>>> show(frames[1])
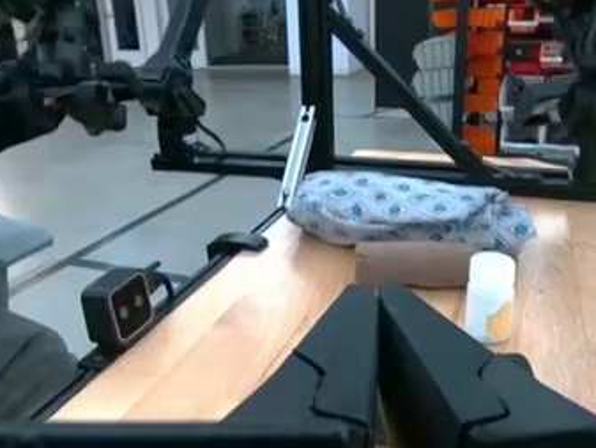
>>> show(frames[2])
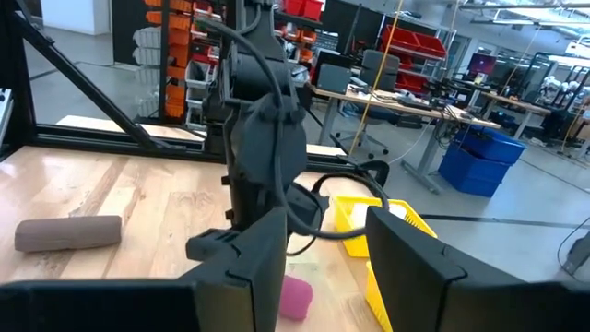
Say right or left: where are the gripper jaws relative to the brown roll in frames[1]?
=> left
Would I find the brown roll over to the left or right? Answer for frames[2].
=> left
